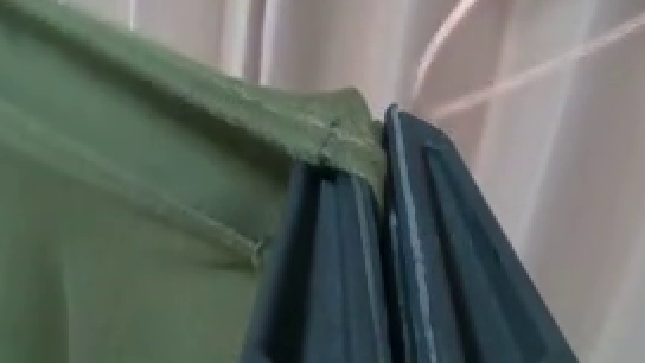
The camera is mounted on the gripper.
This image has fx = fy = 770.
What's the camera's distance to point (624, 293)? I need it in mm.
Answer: 855 mm
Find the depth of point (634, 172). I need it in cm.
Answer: 79.1 cm
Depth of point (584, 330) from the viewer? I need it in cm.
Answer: 90.7 cm
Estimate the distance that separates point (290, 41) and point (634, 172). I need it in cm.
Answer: 40.2 cm
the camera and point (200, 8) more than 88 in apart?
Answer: No
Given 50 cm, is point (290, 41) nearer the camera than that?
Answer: No
